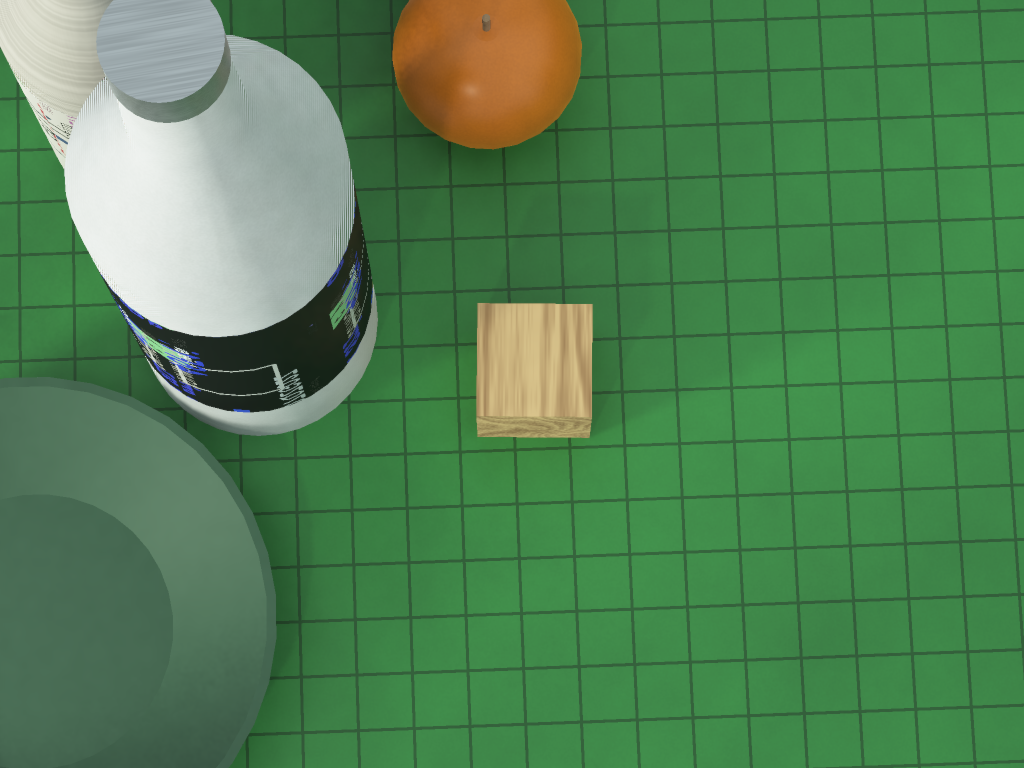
### closest to cam between the bottle at (223, 218) and the surface at (409, 12)?
the bottle at (223, 218)

### How far back from the lens is the block at (534, 370) in centimeters?
102.0 cm

### distance from camera to the surface at (38, 547) in centimeters?
104.2 cm

### How far is the surface at (170, 563) from where the picture was taken in centimeters?
103.9 cm

